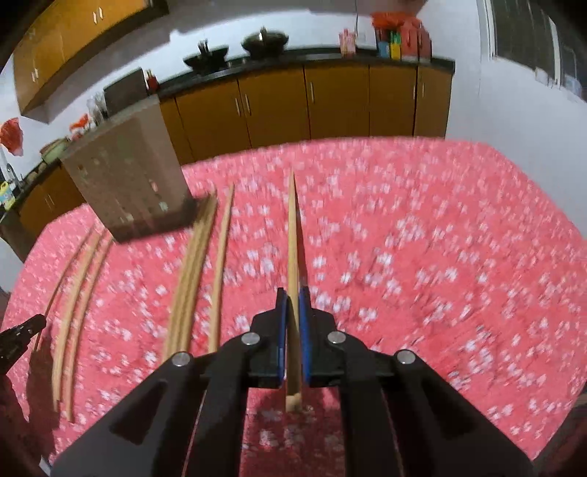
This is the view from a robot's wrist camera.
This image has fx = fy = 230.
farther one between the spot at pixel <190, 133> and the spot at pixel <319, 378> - the spot at pixel <190, 133>
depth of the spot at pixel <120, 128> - 14.1 centimeters
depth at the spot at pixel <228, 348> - 7.2 centimeters
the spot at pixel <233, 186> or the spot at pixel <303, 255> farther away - the spot at pixel <233, 186>
